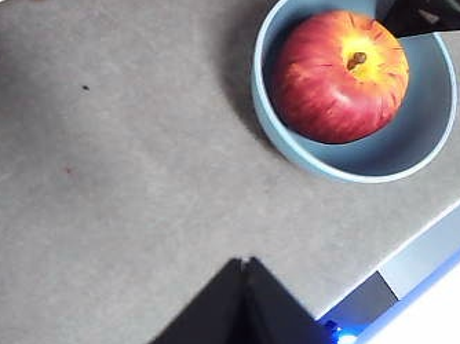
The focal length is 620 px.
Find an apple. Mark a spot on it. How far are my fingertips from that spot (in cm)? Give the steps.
Where the fingertips would meet: at (248, 302), depth ≈ 12.3 cm
Apple: at (340, 74), depth ≈ 33.3 cm
Ahead = object depth - fingertip depth = 33.3 - 12.3 = 21.0 cm
Right of the fingertips ≈ 5.1 cm
Down from the fingertips ≈ -7.1 cm
Total distance = sqrt(ahead^2 + right^2 + down^2) = sqrt(21.0^2 + 5.1^2 + (-7.1)^2) = 22.7 cm
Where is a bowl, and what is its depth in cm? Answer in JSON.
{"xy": [405, 145], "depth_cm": 35.8}
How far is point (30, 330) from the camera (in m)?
0.317
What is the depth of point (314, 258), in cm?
36.9
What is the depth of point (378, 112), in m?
0.339
